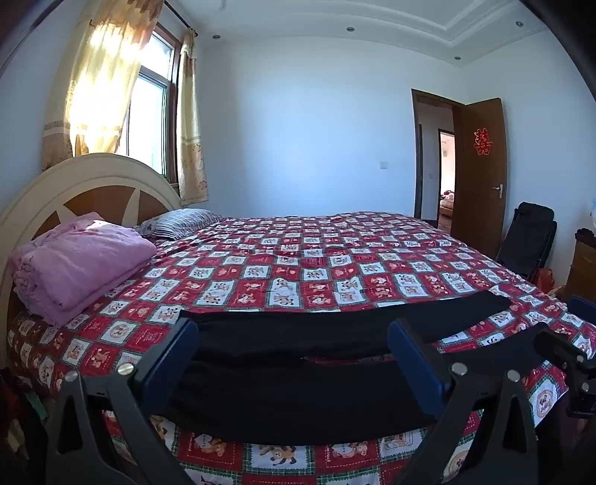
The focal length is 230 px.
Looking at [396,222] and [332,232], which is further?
[396,222]

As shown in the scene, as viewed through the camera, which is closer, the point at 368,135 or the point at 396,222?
the point at 396,222

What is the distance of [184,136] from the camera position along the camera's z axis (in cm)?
165.5

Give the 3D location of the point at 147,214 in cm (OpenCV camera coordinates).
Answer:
(-97.8, -27.2, 132.2)

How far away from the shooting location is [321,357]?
1.192 ft

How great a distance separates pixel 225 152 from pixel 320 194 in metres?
1.190

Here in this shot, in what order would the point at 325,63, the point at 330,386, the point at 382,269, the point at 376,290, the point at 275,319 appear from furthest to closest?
the point at 325,63, the point at 382,269, the point at 376,290, the point at 275,319, the point at 330,386

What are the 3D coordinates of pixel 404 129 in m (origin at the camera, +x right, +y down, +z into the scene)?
(1.336, -1.472, 2.157)

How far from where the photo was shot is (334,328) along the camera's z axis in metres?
0.439

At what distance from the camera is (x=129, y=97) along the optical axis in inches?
36.39

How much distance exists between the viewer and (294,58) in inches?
75.68

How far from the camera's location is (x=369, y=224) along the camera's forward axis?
1.413m

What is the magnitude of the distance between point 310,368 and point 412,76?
3223 millimetres

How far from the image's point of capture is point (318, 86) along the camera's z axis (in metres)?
2.049

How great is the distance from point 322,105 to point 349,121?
365mm

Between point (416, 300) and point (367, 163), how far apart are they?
2205 mm

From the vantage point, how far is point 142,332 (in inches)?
16.40
